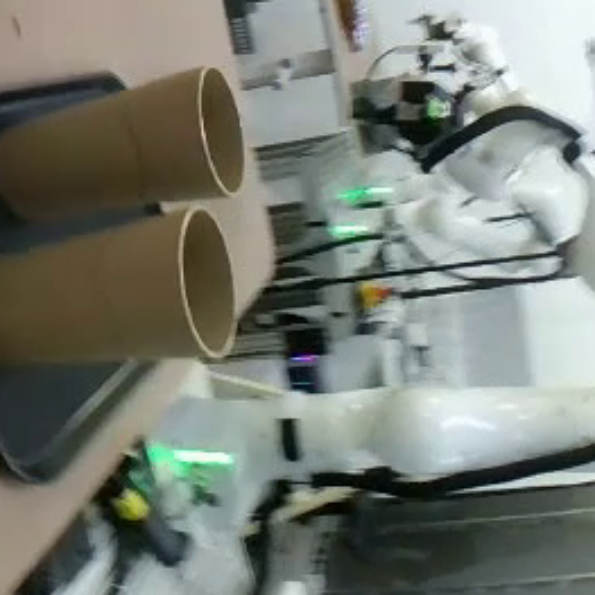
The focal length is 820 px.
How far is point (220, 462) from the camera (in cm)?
102.7
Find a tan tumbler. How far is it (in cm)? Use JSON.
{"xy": [139, 288], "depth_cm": 42.2}
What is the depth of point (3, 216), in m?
0.524
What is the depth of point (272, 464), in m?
1.035
